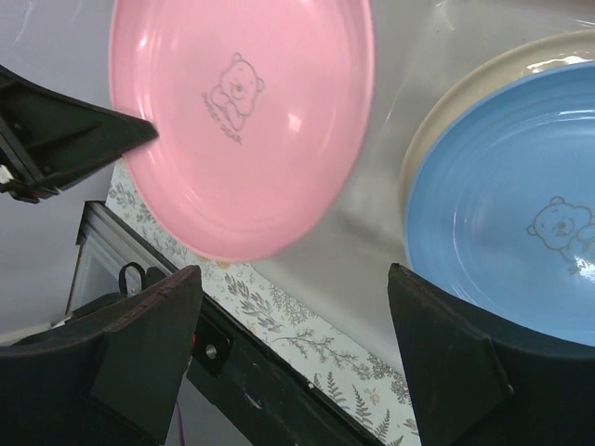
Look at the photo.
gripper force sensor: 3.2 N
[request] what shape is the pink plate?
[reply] round or oval, shallow
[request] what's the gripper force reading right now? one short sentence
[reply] The gripper force reads 3.2 N.
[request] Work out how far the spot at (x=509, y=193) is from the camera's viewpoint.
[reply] approximately 0.246 meters
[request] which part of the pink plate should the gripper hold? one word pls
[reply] Rim
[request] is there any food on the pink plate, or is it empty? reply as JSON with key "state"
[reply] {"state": "empty"}
